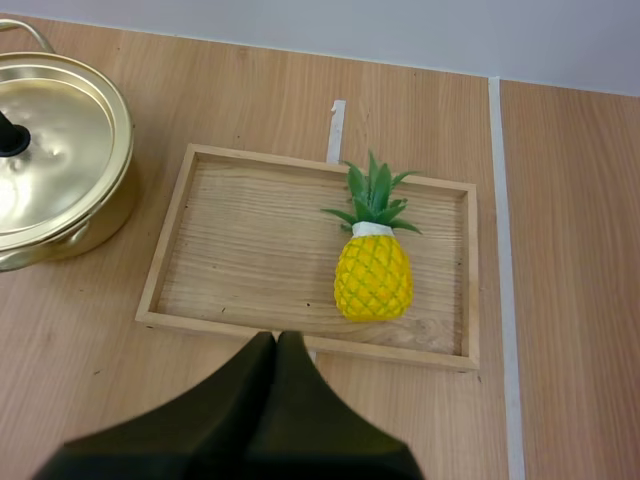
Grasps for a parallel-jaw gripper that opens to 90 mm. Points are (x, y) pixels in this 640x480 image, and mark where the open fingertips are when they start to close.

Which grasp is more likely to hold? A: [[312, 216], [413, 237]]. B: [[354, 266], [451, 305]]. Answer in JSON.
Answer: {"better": "A", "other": "finger_hits_object"}

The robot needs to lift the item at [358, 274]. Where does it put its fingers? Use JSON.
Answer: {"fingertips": [[327, 238], [426, 264]]}

